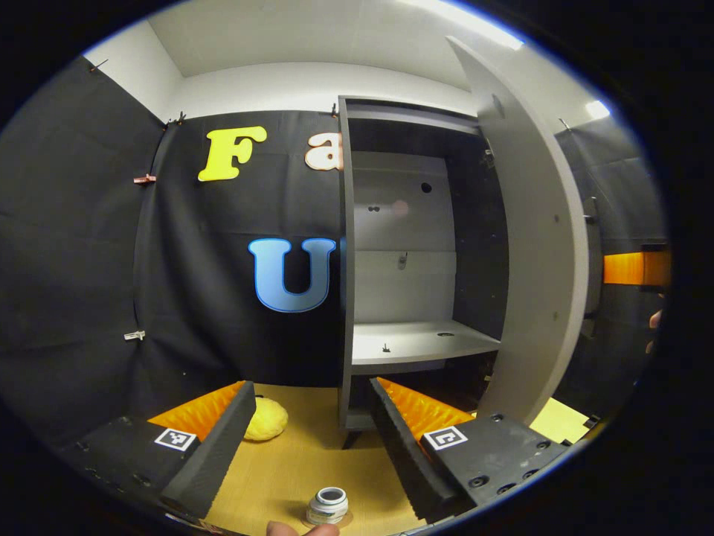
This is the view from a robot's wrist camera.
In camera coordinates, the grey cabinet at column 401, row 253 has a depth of 68.7 centimeters.
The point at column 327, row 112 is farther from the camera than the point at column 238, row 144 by 12.3 centimeters.
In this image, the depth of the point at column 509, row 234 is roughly 42.9 centimeters.
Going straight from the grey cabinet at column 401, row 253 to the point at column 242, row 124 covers 88.4 centimeters.
